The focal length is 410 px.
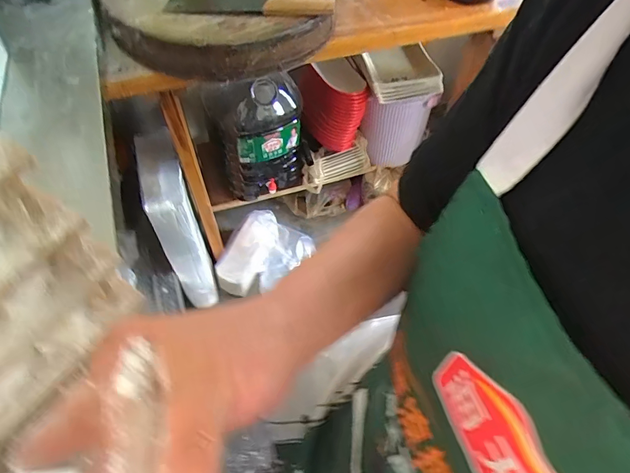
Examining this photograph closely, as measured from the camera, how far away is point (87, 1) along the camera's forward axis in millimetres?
708

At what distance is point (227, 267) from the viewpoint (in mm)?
1221

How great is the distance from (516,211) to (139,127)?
1.029m

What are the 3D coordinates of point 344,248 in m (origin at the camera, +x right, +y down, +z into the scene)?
(0.021, 0.009, 0.296)

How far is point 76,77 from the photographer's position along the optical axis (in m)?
0.580

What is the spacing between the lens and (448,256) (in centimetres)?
24.9

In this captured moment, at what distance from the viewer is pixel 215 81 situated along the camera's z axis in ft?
2.387

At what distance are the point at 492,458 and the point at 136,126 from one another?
3.500 ft

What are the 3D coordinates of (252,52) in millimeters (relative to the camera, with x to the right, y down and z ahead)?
(-103, -301, 672)

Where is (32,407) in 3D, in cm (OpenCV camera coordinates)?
(-21.2, 12.8, 30.8)

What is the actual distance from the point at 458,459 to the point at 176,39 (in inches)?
26.93

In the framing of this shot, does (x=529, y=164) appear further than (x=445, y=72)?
No

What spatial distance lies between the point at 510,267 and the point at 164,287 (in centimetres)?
98.5

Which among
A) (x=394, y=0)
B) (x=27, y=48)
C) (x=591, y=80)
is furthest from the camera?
(x=394, y=0)

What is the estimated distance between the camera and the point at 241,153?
1.089 m

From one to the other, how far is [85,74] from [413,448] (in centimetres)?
63.5

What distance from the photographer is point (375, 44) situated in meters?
0.862

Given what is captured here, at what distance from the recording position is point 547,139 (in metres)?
0.194

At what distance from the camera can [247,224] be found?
1.241 m

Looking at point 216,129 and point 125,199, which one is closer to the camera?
point 216,129

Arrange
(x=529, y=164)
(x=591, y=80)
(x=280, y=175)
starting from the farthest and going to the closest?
(x=280, y=175), (x=529, y=164), (x=591, y=80)

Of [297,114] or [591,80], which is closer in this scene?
[591,80]

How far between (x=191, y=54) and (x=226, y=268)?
2.274 ft
